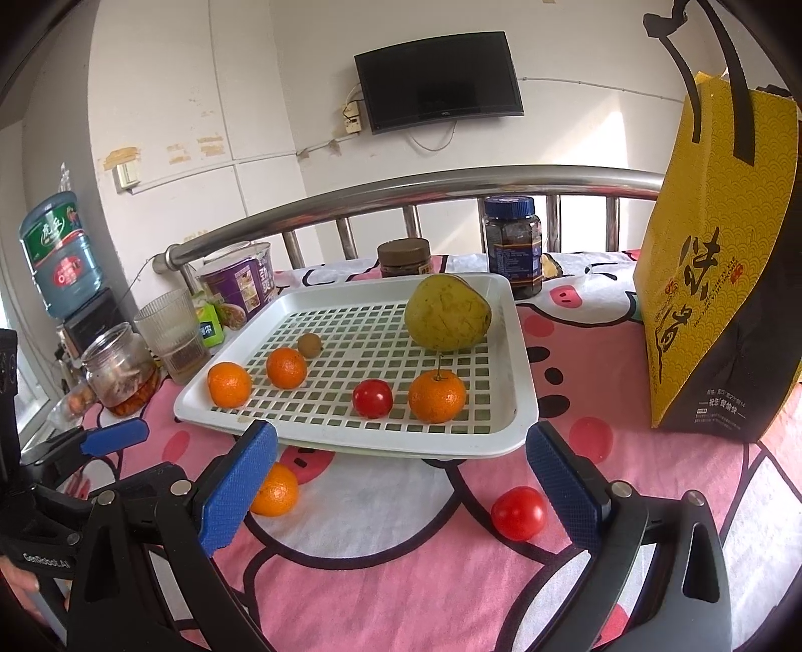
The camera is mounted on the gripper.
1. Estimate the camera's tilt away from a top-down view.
59 degrees
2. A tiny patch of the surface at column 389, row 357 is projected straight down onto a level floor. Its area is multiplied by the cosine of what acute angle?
2 degrees
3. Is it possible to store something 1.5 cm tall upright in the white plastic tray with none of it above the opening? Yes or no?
yes
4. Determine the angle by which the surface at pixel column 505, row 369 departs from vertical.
25 degrees
